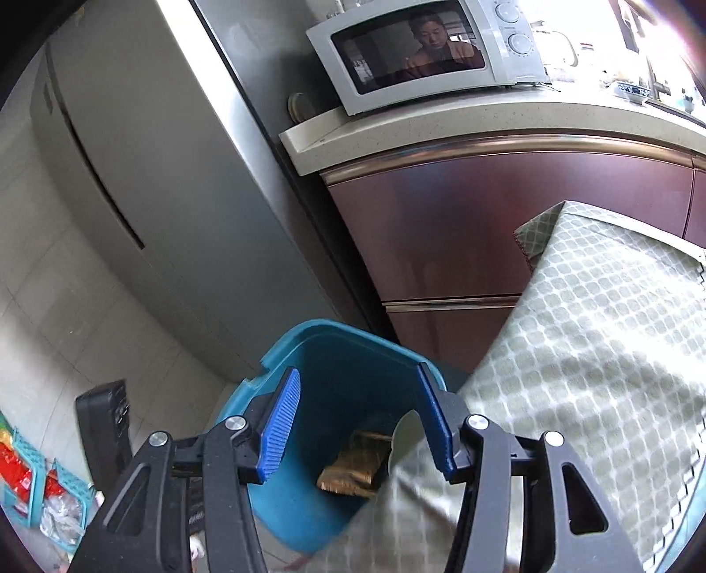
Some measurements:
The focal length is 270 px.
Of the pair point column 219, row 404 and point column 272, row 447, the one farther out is point column 219, row 404.
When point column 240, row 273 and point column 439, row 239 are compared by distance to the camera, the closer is point column 439, row 239.
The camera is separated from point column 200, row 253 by 50.8 cm.
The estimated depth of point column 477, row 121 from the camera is 27.4 cm.
